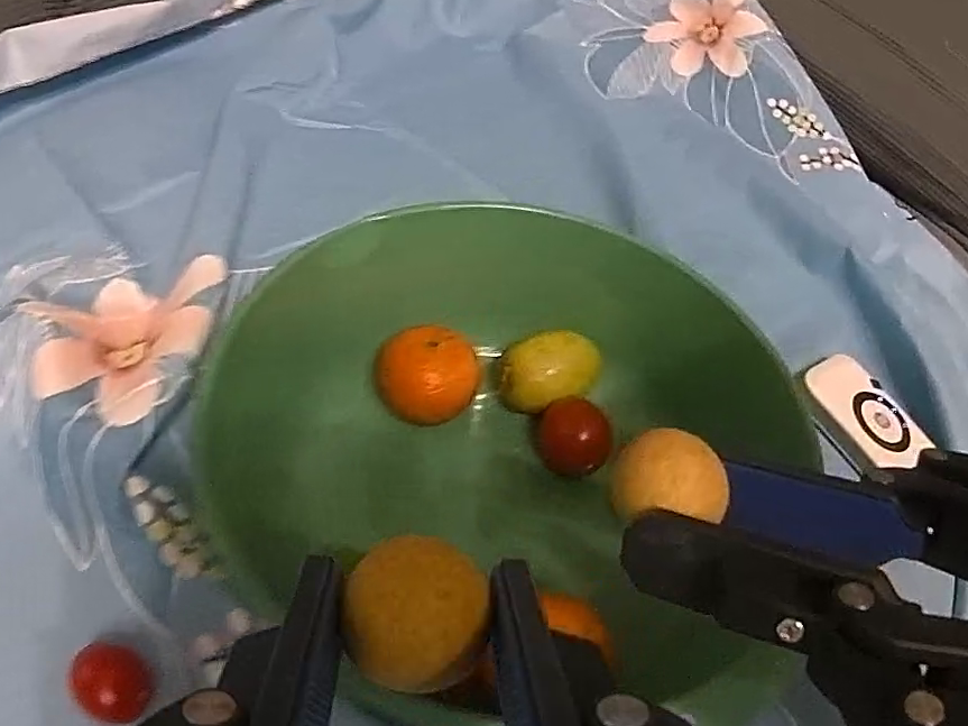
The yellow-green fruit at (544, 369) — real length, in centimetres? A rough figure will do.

about 5 centimeters

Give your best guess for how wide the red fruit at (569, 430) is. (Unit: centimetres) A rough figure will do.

about 3 centimeters

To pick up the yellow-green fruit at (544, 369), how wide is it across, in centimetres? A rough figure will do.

about 3 centimeters

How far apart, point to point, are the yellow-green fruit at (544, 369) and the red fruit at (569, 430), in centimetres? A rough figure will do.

about 3 centimeters

